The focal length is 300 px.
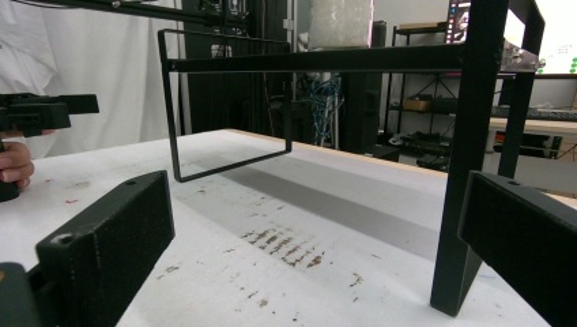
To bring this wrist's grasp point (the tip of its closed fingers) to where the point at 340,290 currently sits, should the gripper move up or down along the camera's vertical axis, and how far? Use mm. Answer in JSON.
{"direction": "down", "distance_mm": 77}

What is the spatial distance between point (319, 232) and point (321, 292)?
7.4 cm

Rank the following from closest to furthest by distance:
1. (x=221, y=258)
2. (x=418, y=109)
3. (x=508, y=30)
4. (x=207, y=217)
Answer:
(x=221, y=258)
(x=207, y=217)
(x=508, y=30)
(x=418, y=109)

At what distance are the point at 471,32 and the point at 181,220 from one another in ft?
0.862

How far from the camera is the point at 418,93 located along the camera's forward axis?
3.142 metres

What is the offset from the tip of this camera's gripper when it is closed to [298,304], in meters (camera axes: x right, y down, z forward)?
(-0.002, 0.080, 0.068)

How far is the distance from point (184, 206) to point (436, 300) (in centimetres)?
24.1

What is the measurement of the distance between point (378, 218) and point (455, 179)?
140mm

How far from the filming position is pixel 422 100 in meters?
2.862

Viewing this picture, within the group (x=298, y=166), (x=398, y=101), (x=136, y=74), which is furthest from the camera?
(x=398, y=101)

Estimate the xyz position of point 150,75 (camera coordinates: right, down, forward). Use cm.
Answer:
(-81.7, -51.6, 174.6)

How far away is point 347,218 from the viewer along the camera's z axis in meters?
0.286

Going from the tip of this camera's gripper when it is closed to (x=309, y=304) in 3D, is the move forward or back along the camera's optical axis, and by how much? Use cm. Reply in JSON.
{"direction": "forward", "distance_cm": 6.8}

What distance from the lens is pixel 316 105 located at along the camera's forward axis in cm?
239.8

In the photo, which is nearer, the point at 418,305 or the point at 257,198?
the point at 418,305

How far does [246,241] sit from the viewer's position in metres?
0.246

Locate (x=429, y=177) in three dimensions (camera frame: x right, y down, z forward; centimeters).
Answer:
(18.9, 2.0, 39.4)

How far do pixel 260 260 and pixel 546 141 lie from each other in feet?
8.220

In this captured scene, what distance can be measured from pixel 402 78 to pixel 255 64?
3.273m

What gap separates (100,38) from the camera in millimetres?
1566

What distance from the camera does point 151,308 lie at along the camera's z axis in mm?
177

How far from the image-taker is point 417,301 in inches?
7.17

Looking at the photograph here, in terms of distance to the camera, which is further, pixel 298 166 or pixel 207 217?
pixel 298 166

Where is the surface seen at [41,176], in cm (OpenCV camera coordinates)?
(-33.3, 1.9, 39.6)

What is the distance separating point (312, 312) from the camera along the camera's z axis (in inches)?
6.87

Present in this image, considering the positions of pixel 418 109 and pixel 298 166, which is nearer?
pixel 298 166

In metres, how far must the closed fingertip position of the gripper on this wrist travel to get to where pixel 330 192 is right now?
0.240
